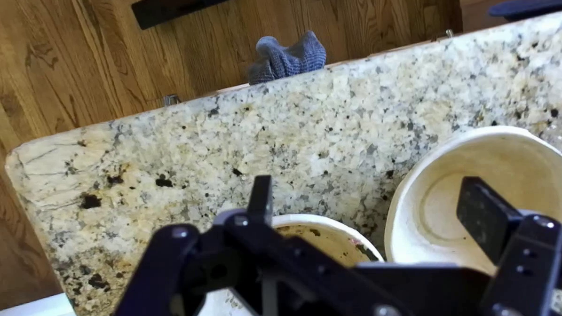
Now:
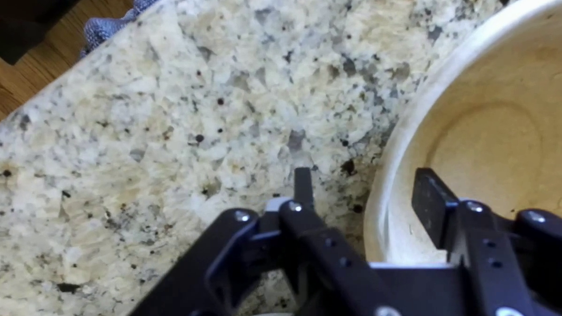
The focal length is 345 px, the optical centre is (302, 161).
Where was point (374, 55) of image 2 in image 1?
[423, 125]
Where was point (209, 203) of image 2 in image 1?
[318, 161]
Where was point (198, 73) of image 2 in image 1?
[345, 101]
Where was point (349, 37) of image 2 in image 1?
[416, 113]
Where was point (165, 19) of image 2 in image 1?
[343, 74]
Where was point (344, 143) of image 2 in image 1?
[393, 161]
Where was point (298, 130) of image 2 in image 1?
[375, 145]
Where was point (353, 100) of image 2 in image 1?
[405, 142]
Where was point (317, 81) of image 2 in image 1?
[393, 126]
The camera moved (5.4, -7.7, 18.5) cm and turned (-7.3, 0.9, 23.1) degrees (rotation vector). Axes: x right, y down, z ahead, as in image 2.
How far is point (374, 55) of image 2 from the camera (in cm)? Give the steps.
Match in image 1: (423, 125)
Lens distortion: small
With the camera's turn undone = (423, 125) rotated by (7.3, -0.9, -23.1) degrees = (387, 36)
Shift in y = 36 − 55 = -19 px
Pixels from centre = 36 − 161 = -125 px
Depth = (focal length × move down − pixels from centre × move ahead) ÷ shift = (345 × (-7.7) − (-125) × 18.5) ÷ (-19) = (-2656.5 − (-2312.5)) ÷ (-19) = -344 ÷ (-19) = 18.1 cm
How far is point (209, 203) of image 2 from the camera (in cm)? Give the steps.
Match in image 1: (318, 161)
Lens distortion: small
With the camera's turn undone = (318, 161) rotated by (7.3, -0.9, -23.1) degrees = (303, 113)
Shift in x = 303 − 209 = 94 px
Pixels from centre = 303 − 302 = 1 px
Depth = (focal length × move right − pixels from centre × move ahead) ÷ shift = (345 × 5.4 − 1 × 18.5) ÷ 94 = (1863 − 18.5) ÷ 94 = 1844.5 ÷ 94 = 19.6 cm
